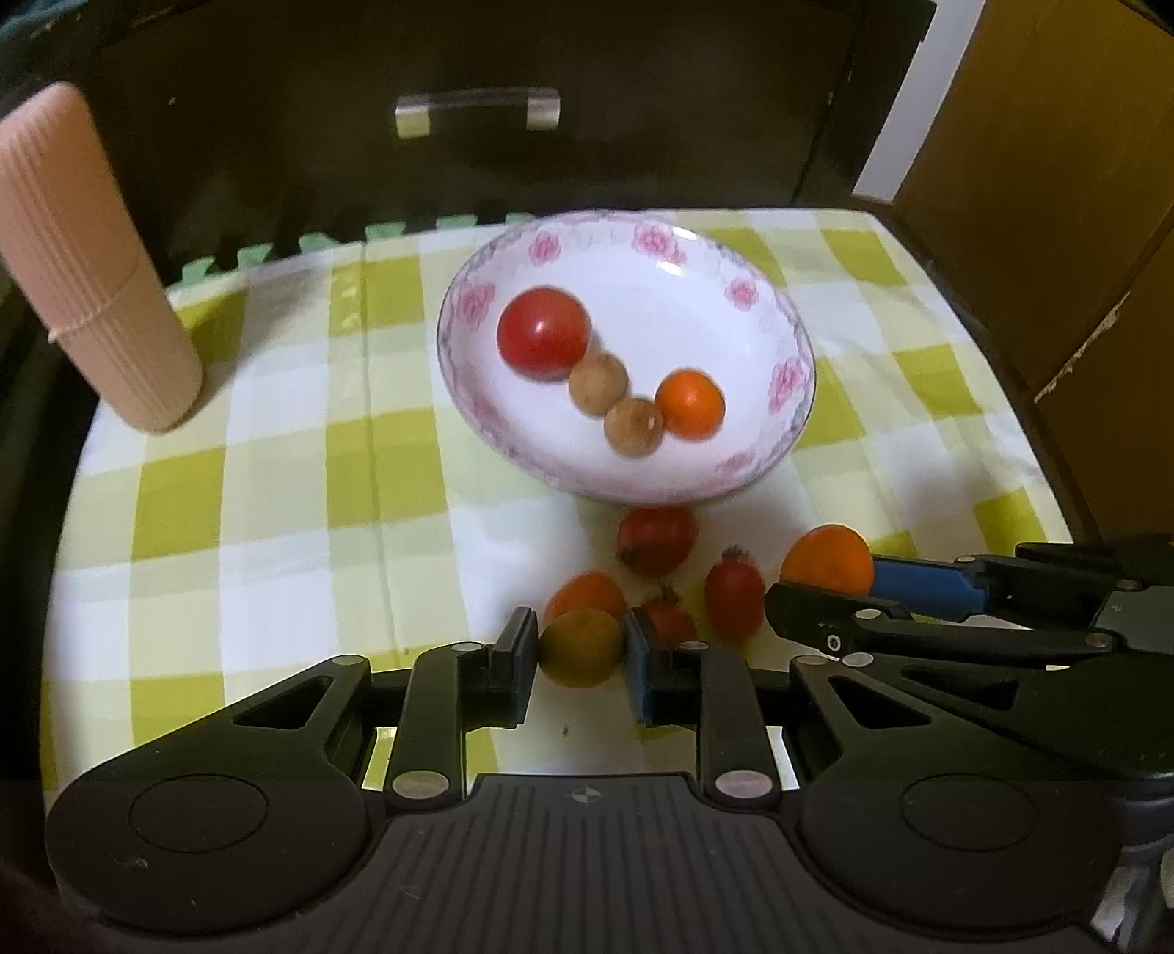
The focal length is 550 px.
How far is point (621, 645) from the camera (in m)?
0.142
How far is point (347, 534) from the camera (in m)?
0.221
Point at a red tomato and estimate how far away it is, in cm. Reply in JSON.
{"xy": [544, 329], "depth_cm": 23.1}
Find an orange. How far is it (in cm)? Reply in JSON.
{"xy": [690, 402], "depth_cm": 23.1}
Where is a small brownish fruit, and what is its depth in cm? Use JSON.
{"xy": [633, 425], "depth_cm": 22.9}
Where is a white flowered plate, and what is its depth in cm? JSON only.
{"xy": [670, 299], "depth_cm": 29.0}
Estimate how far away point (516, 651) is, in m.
0.117
